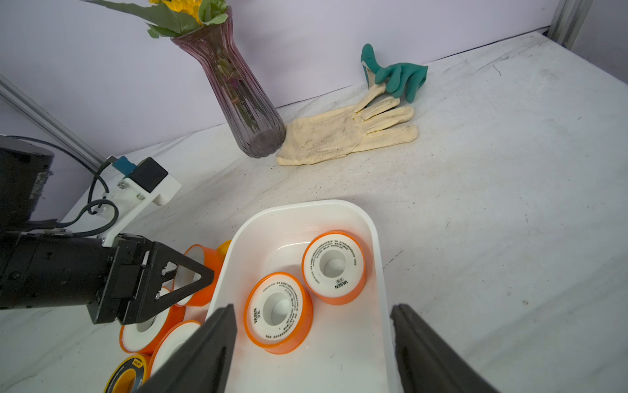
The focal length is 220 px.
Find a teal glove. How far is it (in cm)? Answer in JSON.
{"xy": [409, 75], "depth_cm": 38.6}
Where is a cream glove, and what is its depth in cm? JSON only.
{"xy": [337, 133], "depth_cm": 40.6}
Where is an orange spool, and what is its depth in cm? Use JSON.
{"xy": [278, 308], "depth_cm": 24.5}
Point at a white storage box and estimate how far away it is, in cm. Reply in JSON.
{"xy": [343, 359], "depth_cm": 21.0}
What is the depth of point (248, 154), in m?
0.449
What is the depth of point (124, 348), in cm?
26.2
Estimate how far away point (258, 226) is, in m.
0.272
